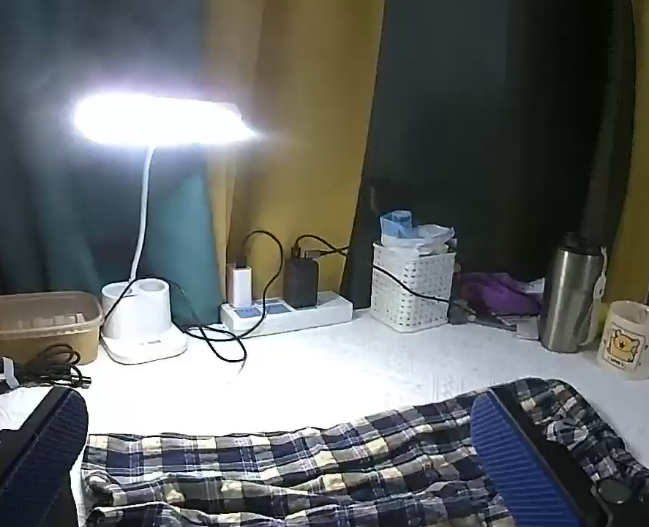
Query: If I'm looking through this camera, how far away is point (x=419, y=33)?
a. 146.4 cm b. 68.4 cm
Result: b
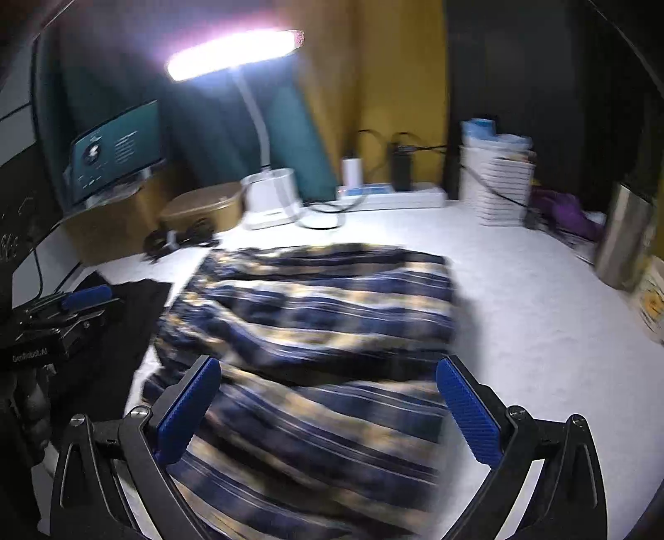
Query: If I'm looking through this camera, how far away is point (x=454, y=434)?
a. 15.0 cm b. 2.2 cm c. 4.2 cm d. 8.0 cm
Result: a
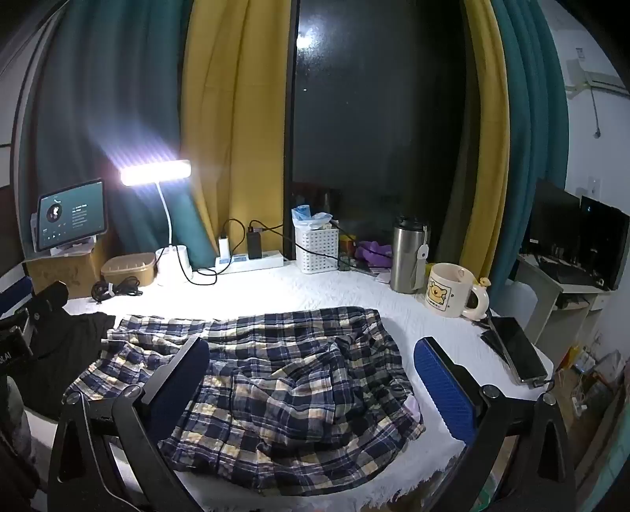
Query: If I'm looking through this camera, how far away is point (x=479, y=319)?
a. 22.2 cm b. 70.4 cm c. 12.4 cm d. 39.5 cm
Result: d
